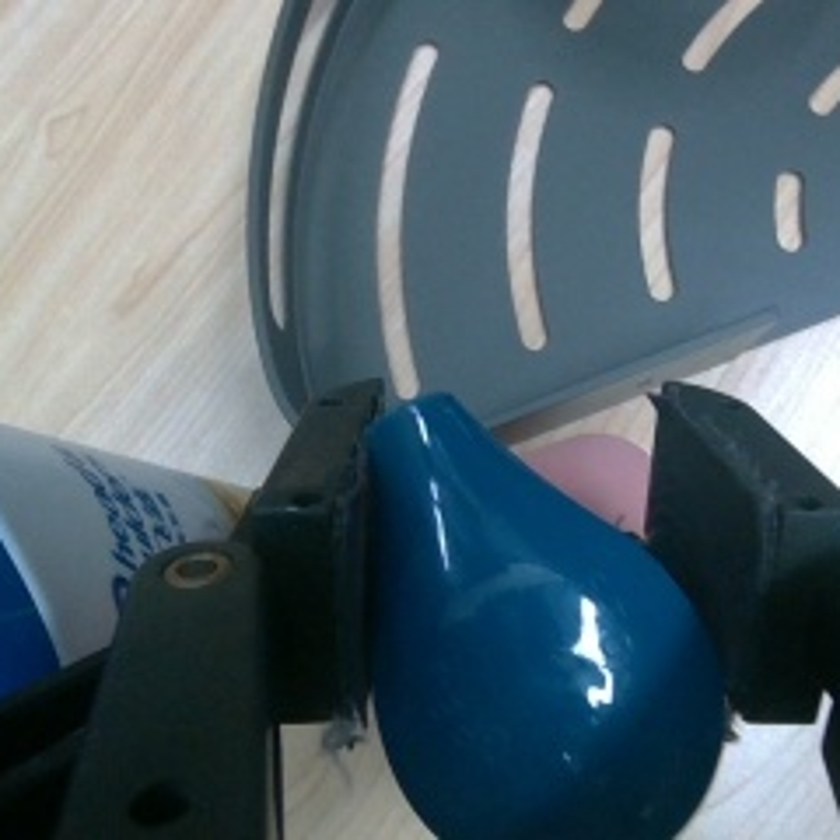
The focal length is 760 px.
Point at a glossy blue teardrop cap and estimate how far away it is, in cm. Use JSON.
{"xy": [547, 666], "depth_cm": 7.8}
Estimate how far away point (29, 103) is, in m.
0.256
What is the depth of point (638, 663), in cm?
7.7
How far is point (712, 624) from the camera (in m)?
0.086
